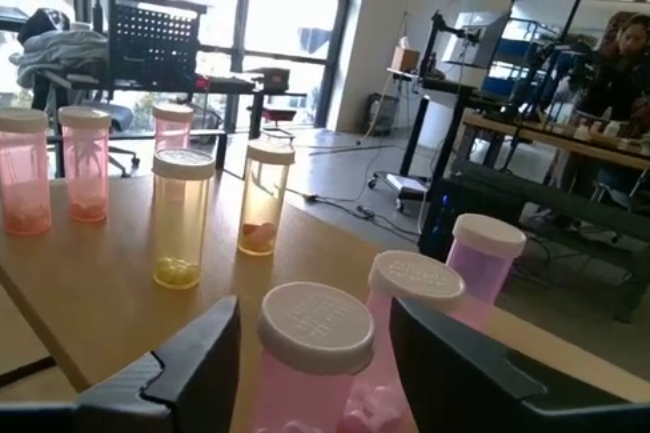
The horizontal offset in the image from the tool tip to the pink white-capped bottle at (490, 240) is 6.6 cm to the right.
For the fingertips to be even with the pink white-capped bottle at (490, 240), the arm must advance 5.3 cm.
